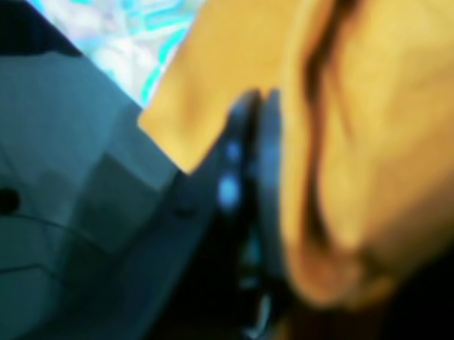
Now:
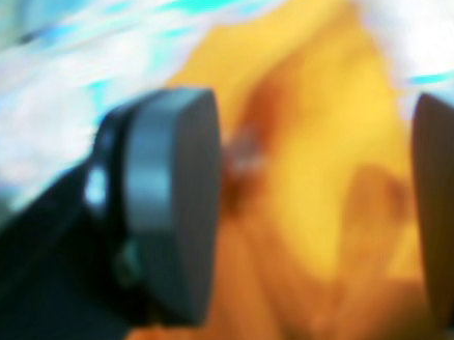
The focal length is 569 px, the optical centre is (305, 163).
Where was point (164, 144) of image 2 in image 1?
moved
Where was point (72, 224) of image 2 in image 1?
on the gripper
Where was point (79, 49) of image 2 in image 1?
out of view
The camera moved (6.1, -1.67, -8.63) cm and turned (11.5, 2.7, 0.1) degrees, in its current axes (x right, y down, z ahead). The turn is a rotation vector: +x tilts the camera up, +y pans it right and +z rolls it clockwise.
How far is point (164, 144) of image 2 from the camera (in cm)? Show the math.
Match in image 1: it moved, so can't triangulate
Depth ≈ 8.6 cm
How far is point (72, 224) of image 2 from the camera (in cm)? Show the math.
Match in image 1: it moves with the camera, so can't triangulate
Depth ≈ 7.9 cm
